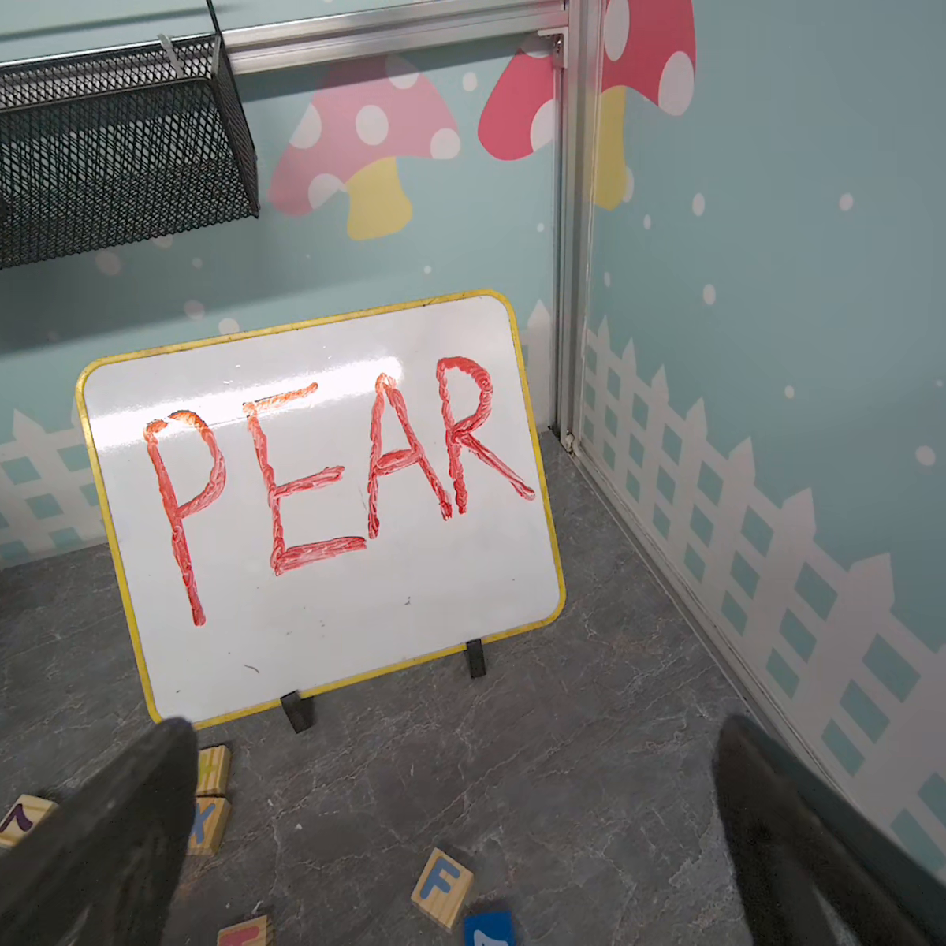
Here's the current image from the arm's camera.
Q: If the fingers spread to 0.7 metres, is the whiteboard at [313, 602] narrow enough for them?
(a) Yes (b) No
A: a
Q: Which way, right or left, should the whiteboard at [313, 602] be shifted to be centred horizontally in the image?
(a) right (b) left
A: a
Q: How far should the whiteboard at [313, 602] move left/right, up/down and forward/back, in the camera's frame, to reach where the block at [445, 884] is?
(a) left by 0.111 metres, down by 0.145 metres, back by 0.099 metres (b) right by 0.111 metres, up by 0.145 metres, back by 0.099 metres (c) right by 0.111 metres, down by 0.145 metres, back by 0.099 metres (d) left by 0.111 metres, up by 0.145 metres, back by 0.099 metres
A: c
